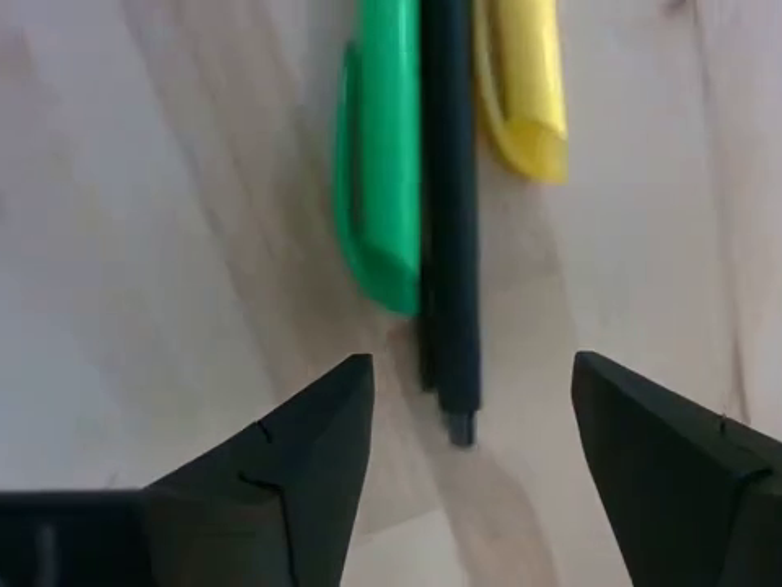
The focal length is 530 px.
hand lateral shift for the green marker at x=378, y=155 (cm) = left by 2.2
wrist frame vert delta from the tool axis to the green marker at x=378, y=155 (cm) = up by 4.5
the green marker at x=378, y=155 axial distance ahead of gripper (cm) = 0.6
